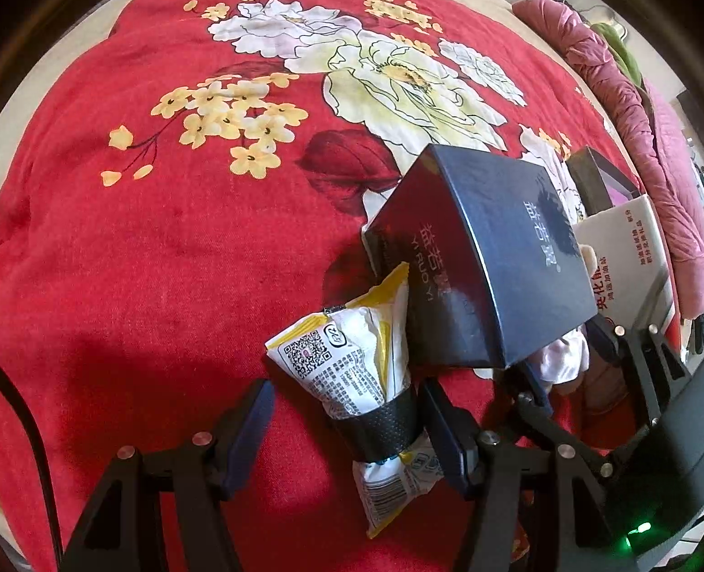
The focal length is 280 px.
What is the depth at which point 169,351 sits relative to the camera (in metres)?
0.091

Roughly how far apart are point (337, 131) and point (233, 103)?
63mm

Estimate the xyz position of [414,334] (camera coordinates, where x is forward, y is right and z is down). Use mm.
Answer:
(106, 25, 19)

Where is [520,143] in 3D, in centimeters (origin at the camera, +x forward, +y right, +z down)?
(18.1, 14.1, -12.4)

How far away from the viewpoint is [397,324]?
10.2cm

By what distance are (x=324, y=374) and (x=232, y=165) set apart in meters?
0.103

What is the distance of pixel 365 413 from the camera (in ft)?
0.287

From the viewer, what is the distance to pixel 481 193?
80 mm

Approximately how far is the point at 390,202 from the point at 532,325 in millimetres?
74

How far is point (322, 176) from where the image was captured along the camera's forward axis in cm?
12.9

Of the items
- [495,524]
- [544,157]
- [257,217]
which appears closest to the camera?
[495,524]

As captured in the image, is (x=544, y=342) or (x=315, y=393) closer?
(x=544, y=342)

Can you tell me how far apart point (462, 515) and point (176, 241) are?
0.199m

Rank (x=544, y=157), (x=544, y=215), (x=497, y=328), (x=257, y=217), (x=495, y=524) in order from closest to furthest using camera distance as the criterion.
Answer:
(x=495, y=524)
(x=497, y=328)
(x=544, y=215)
(x=257, y=217)
(x=544, y=157)

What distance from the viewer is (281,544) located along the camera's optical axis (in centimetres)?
8.2

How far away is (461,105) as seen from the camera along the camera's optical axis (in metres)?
0.173

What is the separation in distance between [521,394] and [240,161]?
0.597 ft

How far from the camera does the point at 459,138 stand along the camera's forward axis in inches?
6.18

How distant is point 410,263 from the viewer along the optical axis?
0.344ft

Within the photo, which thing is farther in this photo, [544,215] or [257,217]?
[257,217]

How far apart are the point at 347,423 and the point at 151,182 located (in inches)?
5.45

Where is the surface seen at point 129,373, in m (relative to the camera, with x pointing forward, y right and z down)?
(0.083, -0.091, 0.033)

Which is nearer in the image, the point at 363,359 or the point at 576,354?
the point at 363,359
